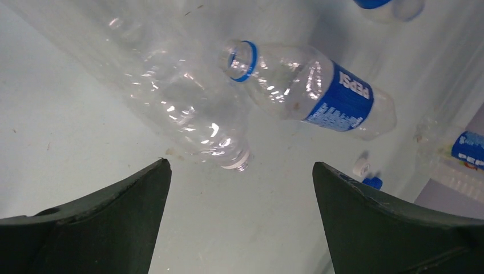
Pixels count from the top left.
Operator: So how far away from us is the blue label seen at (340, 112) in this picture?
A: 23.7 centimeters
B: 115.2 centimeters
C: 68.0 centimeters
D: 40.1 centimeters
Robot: A
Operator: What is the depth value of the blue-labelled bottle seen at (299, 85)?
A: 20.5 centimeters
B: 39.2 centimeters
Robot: A
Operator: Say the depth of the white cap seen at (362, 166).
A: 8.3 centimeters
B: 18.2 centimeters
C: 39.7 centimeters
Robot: C
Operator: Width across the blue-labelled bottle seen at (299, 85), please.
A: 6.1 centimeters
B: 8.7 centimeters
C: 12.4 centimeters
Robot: A
